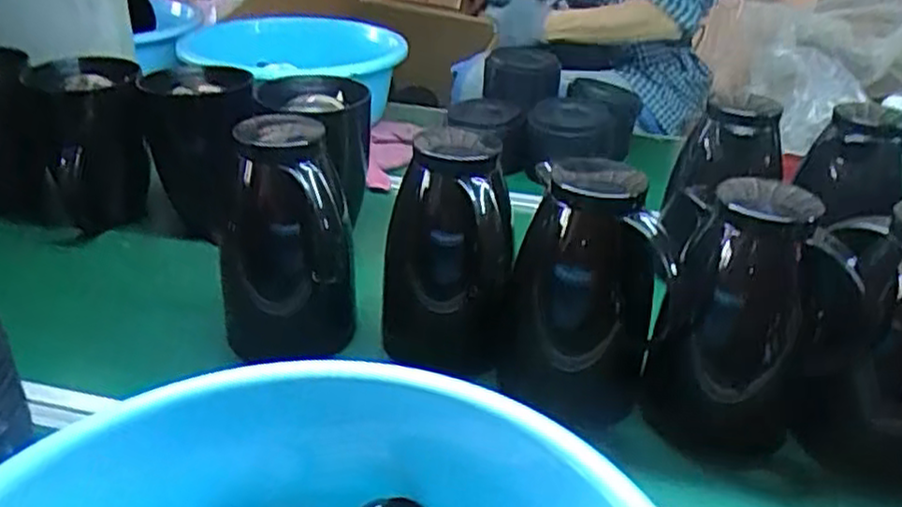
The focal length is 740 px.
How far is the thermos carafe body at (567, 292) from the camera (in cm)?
64.3
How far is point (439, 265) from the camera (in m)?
0.60
